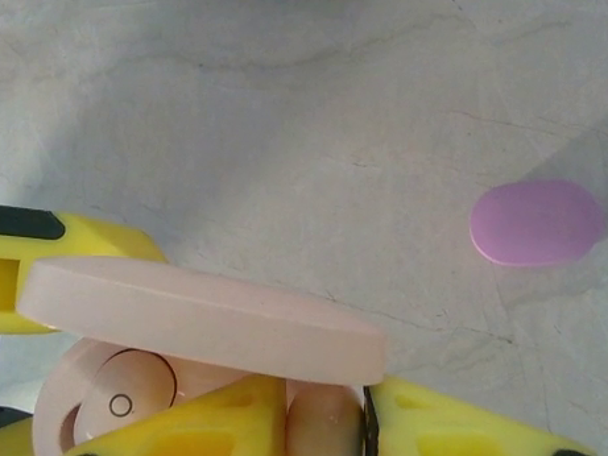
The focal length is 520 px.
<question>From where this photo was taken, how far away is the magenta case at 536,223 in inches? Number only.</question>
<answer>9.6</answer>
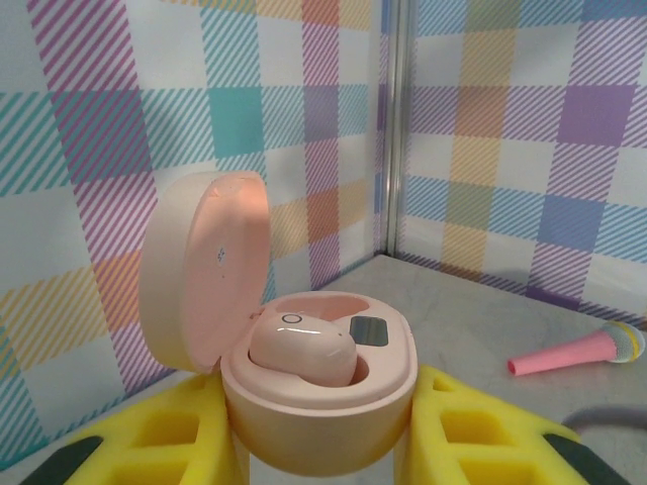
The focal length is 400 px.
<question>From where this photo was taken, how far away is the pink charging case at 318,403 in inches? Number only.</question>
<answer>2.5</answer>
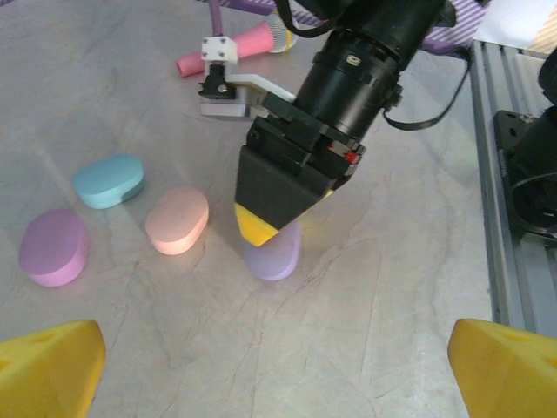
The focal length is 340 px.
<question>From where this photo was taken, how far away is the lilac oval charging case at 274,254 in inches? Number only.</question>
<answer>10.3</answer>
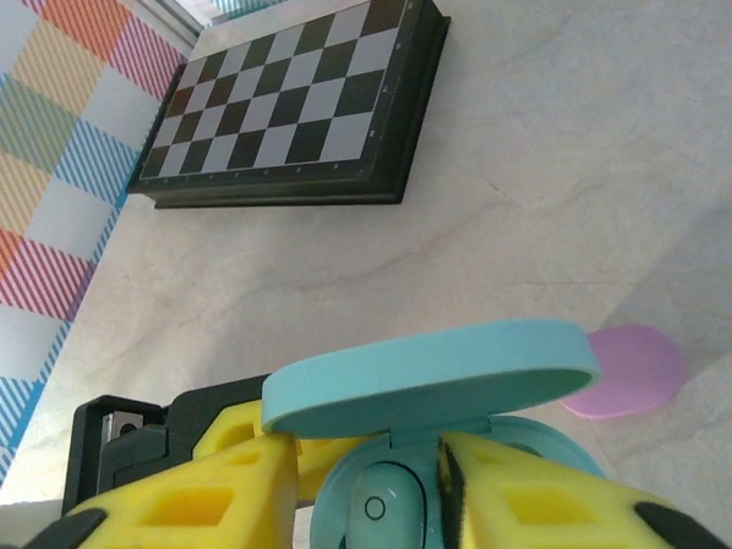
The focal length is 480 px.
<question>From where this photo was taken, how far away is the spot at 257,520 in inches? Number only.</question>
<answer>2.5</answer>
